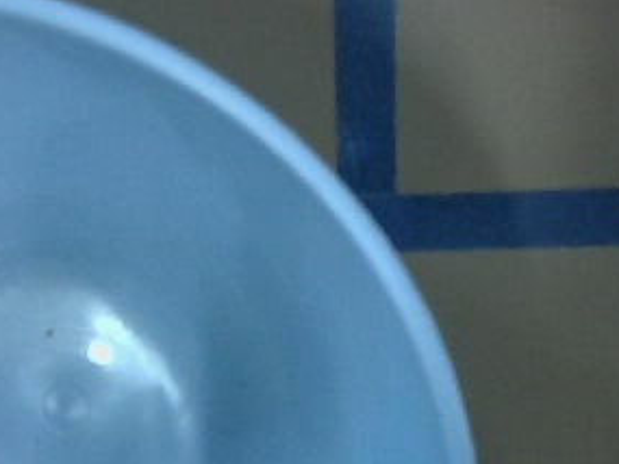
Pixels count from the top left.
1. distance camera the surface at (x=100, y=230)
About 17.3 centimetres.
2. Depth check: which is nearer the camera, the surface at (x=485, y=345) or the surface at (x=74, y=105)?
The surface at (x=74, y=105).
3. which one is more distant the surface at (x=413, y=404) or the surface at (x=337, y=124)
The surface at (x=337, y=124).
